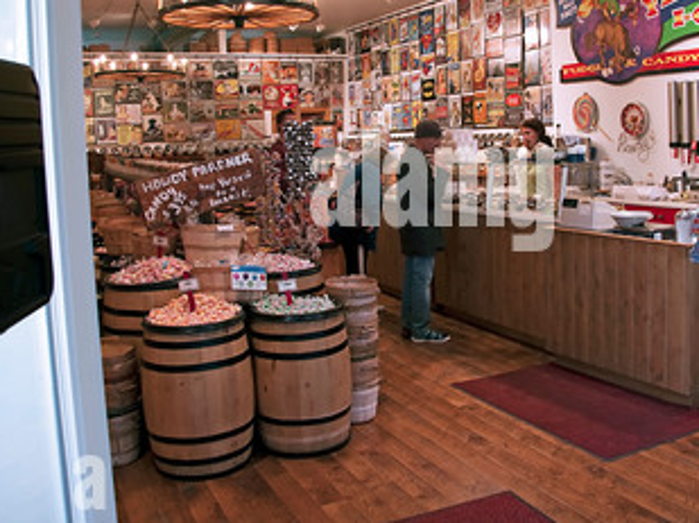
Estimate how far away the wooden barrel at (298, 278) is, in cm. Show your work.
Edges: (267, 286), (323, 277)
Real size ≈ 33.1 cm
Size in pixels = sqrt((323 - 267)^2 + (286 - 277)^2) = 57 px
Focal length ≈ 740 px
Distance = focal length * real size / size in pixels = 740 * 33.1 / 57 = 429.7 cm
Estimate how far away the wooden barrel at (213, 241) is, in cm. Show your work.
Edges: (182, 244), (244, 242)
Real size ≈ 35.4 cm
Size in pixels = sqrt((244 - 182)^2 + (244 - 242)^2) = 62 px
Distance = focal length * real size / size in pixels = 740 * 35.4 / 62 = 422.5 cm
